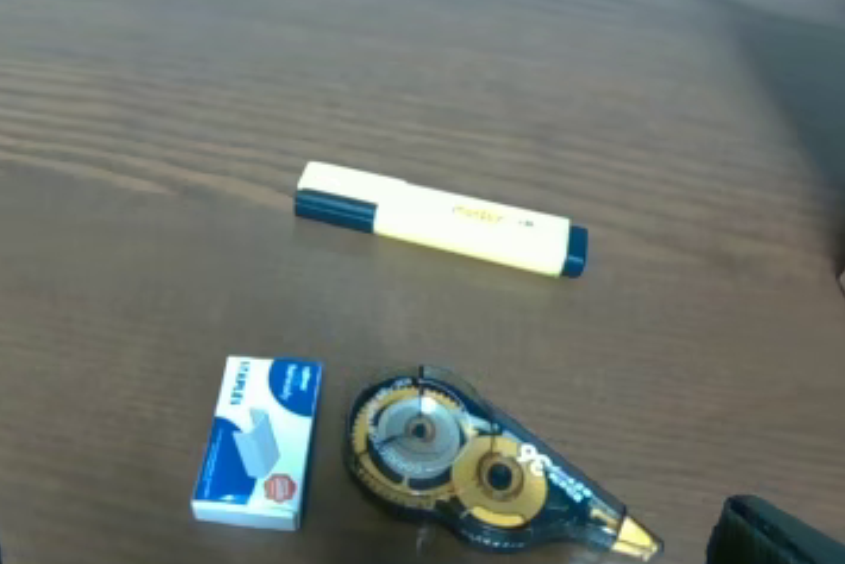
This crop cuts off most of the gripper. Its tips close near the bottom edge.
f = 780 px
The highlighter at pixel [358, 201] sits 22.1 cm from the gripper's fingertips.
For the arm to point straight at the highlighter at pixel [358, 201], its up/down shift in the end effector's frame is 4.1 cm down.
